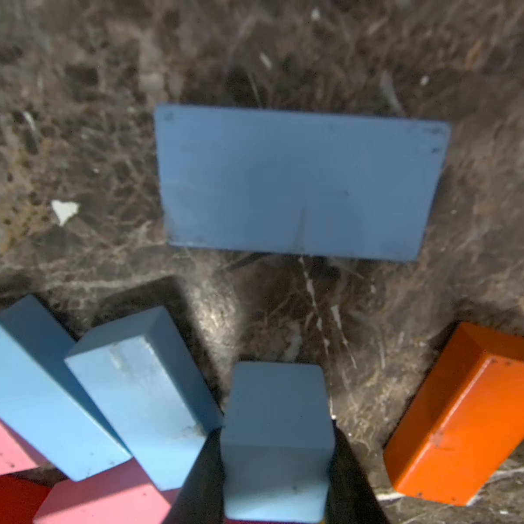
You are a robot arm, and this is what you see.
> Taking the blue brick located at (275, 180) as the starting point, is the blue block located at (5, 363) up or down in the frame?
down
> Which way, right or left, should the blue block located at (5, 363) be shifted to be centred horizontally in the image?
right
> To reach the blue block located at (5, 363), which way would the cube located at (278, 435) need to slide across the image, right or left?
left
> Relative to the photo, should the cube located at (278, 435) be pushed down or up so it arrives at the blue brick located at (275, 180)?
up
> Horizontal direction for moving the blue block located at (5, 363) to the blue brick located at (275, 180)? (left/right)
right
